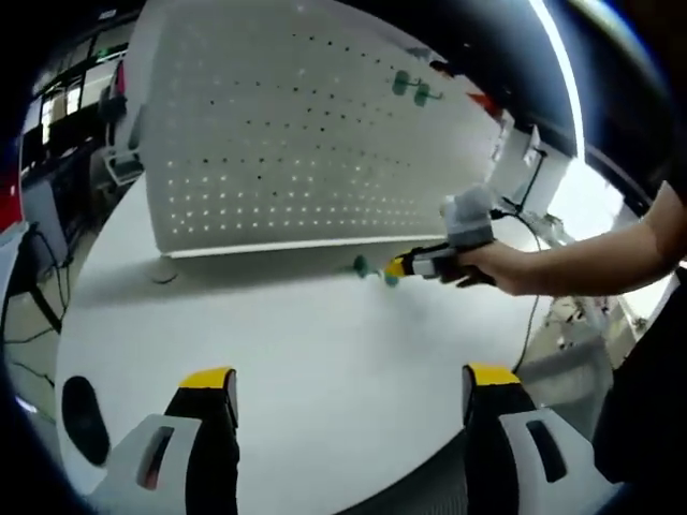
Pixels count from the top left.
The straight-line distance between the hook at (x=362, y=264) and point (x=336, y=76) is 11.8 in.
As the crow flies, point (x=491, y=353) to point (x=406, y=147) is 15.4 in.
The actual distance between point (x=295, y=403) and point (x=204, y=195) is close to 11.2 in.
The distance from the camera to the hook at (x=362, y=264) comes out to 15.2 in.
The camera sees point (x=491, y=353) at a depth of 12.3 in.
In the comparison between point (x=204, y=195) and point (x=398, y=216), the closer to the camera is point (x=204, y=195).
